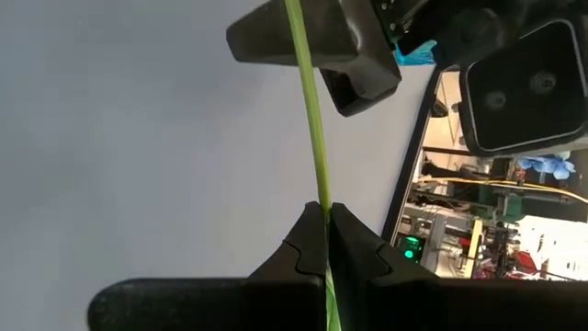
What depth would a depth sensor at the camera report for the spot at 420,248?
A. 9102 millimeters B. 2564 millimeters C. 4831 millimeters D. 17147 millimeters
Answer: B. 2564 millimeters
camera to the spot at 45,166 distance pls
A. 132 millimeters B. 70 millimeters
Answer: A. 132 millimeters
Estimate, in the real 3D scene, the distance from the spot at 247,274 to the spot at 503,256.
A. 3232 millimeters B. 1581 millimeters
Answer: A. 3232 millimeters
I'm wondering how far the spot at 263,17 is from the spot at 45,166.
A. 117 millimeters B. 81 millimeters
Answer: A. 117 millimeters
The spot at 503,256 vs the spot at 100,256: how much deeper into the scene is the first?
A. 3908 millimeters B. 2569 millimeters
Answer: B. 2569 millimeters
Depth reading at the spot at 247,274?
A. 141 millimeters B. 258 millimeters
Answer: B. 258 millimeters
depth of the spot at 283,178
A. 281 millimeters B. 494 millimeters
Answer: A. 281 millimeters
Give me the range from the camera to the spot at 263,17.
A. 429 millimeters B. 56 millimeters C. 110 millimeters D. 217 millimeters
Answer: C. 110 millimeters
